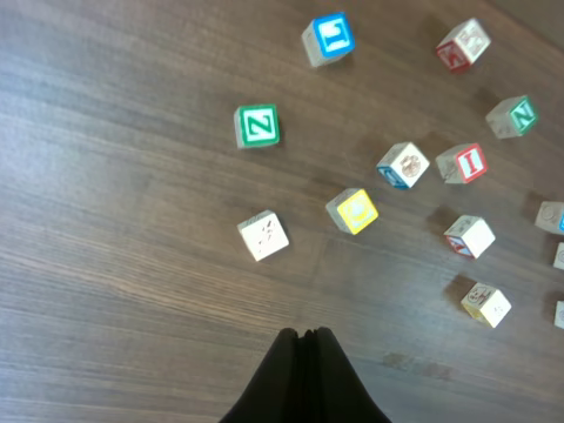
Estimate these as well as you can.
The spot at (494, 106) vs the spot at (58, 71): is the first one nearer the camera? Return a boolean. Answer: false
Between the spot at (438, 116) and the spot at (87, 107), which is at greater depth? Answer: the spot at (438, 116)
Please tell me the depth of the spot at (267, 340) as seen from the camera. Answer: 0.347 m
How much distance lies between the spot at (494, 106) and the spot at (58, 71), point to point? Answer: 0.400 m
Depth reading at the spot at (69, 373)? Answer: 0.312 m
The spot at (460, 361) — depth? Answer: 0.399 m
